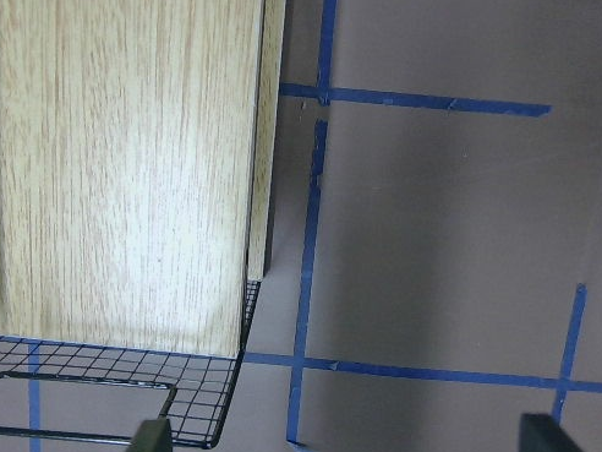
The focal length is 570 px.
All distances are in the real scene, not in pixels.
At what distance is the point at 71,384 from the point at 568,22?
1.739 feet

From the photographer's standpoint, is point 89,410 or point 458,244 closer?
point 458,244

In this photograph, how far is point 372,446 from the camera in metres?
0.535

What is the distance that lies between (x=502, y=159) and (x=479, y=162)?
1.9 centimetres

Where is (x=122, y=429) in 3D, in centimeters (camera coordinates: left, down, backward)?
(16.8, 19.2, -53.6)

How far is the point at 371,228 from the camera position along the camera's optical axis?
48.7cm

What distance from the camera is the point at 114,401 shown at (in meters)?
0.529

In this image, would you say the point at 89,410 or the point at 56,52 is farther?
the point at 89,410

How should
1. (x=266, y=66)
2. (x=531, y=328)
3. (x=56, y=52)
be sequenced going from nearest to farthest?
1. (x=56, y=52)
2. (x=266, y=66)
3. (x=531, y=328)

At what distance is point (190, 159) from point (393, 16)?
0.218 meters

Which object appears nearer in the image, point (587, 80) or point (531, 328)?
point (587, 80)

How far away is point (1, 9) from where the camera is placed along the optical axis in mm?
307

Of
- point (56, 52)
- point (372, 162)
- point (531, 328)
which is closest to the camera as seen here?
point (56, 52)

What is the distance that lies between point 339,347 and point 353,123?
0.200 meters

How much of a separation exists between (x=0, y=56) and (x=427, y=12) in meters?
0.307

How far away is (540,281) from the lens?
0.495m

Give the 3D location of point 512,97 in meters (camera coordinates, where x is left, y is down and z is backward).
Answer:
(-0.171, -0.104, -0.460)

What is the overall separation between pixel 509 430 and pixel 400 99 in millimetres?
321

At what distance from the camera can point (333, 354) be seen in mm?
514

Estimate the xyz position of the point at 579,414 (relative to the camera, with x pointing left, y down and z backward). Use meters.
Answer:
(-0.257, 0.174, -0.523)

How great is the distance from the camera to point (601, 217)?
0.481 m

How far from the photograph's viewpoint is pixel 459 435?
20.88 inches

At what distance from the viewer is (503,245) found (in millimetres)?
488
